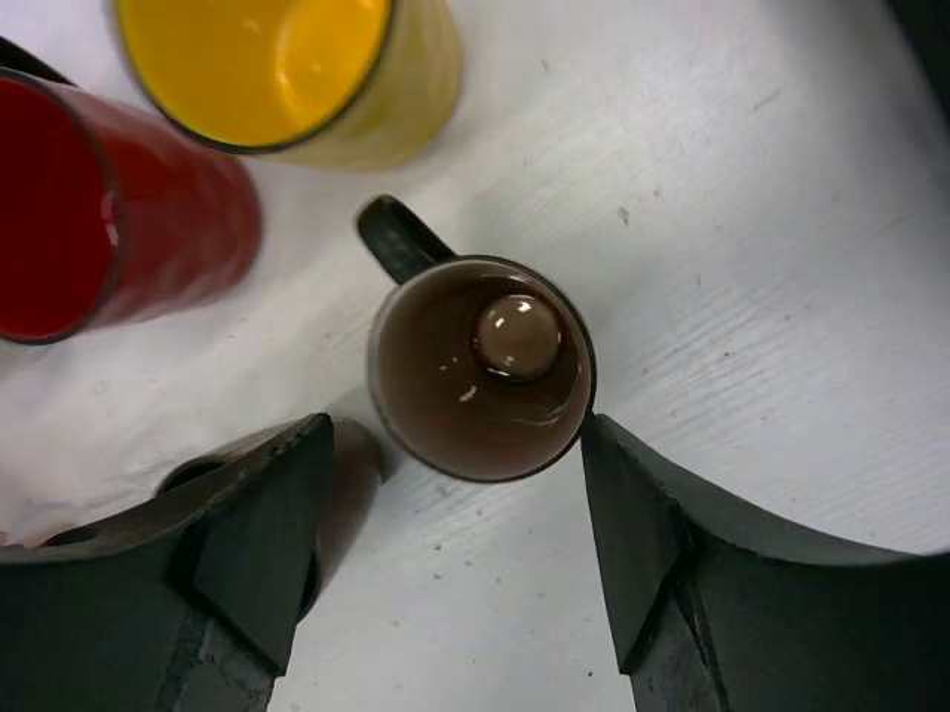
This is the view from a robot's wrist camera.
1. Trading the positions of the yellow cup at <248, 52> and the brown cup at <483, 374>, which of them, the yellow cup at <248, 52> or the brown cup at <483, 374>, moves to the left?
the brown cup
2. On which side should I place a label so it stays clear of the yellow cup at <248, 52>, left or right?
right
